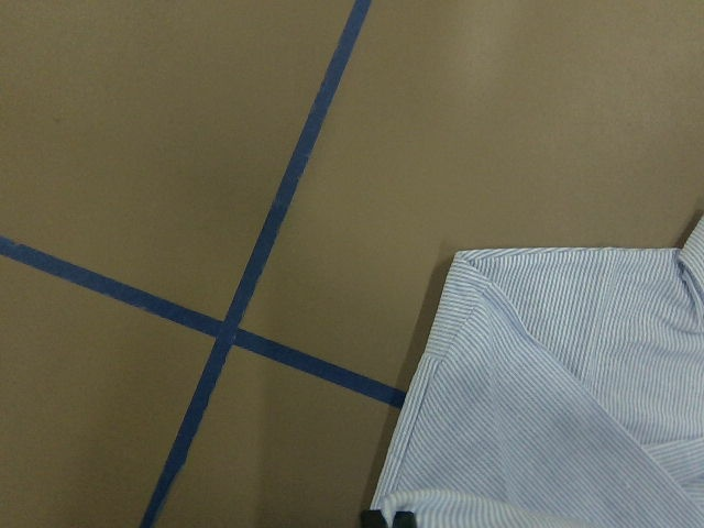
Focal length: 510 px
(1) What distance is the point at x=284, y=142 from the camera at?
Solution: 312 mm.
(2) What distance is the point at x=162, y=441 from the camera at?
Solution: 287 mm.
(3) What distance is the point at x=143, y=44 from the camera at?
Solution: 314 mm.
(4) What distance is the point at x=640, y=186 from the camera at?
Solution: 324 mm.
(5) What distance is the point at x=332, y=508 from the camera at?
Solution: 289 mm.
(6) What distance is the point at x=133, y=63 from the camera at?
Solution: 312 mm.
